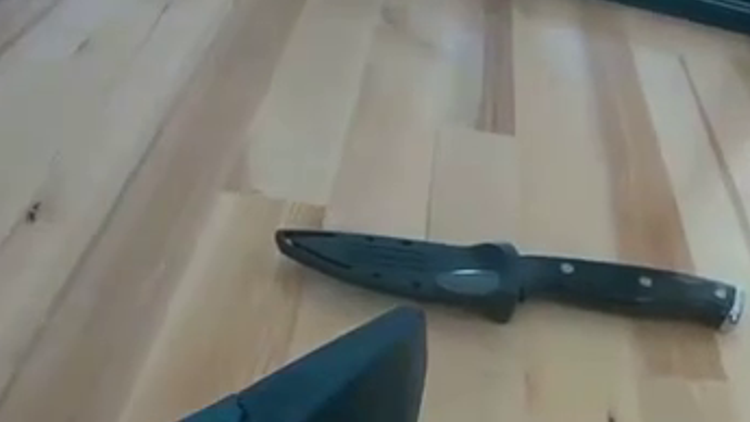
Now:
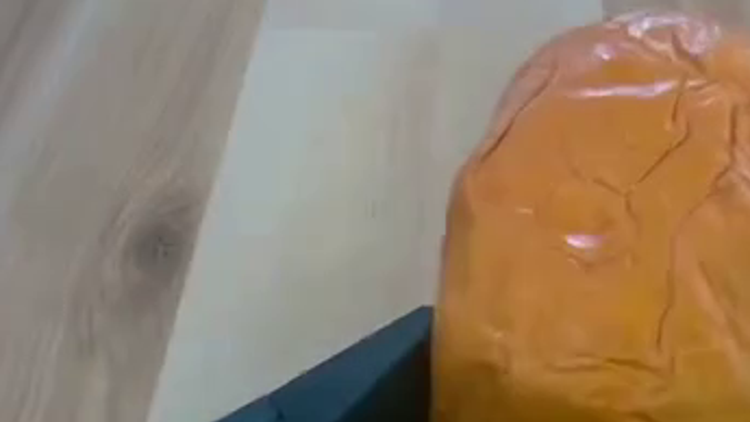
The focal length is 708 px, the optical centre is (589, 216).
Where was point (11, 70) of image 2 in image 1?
out of view
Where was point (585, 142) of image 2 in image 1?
out of view
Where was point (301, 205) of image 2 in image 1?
out of view
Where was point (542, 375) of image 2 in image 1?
out of view
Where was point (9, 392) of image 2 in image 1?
out of view
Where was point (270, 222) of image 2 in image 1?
out of view
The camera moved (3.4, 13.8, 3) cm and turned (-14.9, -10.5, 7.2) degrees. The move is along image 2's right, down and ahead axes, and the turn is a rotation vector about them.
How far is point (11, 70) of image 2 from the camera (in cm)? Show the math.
In image 1: out of view, so can't triangulate
Depth ~ 16.0 cm
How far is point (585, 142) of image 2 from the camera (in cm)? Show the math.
In image 1: out of view, so can't triangulate
Depth ~ 9.3 cm
